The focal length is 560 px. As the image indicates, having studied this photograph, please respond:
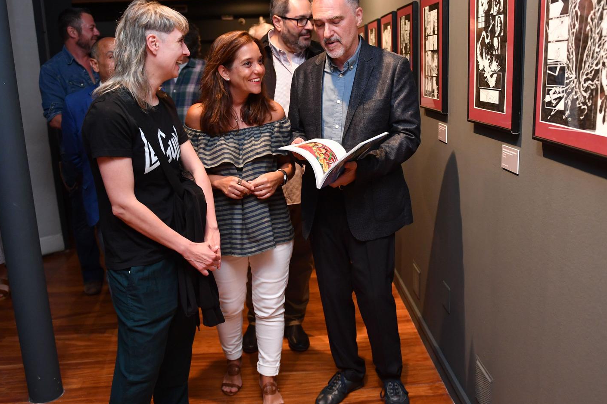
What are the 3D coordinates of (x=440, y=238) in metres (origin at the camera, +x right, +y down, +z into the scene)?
(0.70, 0.19, 2.82)

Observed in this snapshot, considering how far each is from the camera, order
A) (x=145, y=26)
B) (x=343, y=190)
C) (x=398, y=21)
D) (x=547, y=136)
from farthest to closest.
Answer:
1. (x=398, y=21)
2. (x=343, y=190)
3. (x=145, y=26)
4. (x=547, y=136)

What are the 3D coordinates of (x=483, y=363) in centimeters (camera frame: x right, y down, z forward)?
(72, 65, 221)

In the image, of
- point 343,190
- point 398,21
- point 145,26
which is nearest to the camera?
point 145,26

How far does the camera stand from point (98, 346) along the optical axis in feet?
11.2

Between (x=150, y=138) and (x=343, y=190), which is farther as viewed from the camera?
(x=343, y=190)

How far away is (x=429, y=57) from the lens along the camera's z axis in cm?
281

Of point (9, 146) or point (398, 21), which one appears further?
point (398, 21)

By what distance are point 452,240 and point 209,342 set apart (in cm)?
163

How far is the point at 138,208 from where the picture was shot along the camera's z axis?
1.85m

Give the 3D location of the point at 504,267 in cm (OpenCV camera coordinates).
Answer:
(72, 24, 196)

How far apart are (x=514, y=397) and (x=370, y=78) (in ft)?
4.38

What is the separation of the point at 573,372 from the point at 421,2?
6.86 ft

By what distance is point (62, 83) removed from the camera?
407cm

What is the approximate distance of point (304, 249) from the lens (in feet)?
10.4

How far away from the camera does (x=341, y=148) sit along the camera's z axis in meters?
2.09

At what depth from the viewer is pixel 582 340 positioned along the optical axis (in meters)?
1.42

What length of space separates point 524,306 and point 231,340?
1458 millimetres

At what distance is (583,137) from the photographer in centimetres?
131

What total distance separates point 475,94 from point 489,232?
0.54m

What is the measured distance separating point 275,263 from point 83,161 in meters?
1.95

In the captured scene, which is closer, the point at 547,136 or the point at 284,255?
the point at 547,136

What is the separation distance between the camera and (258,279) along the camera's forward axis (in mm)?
2531
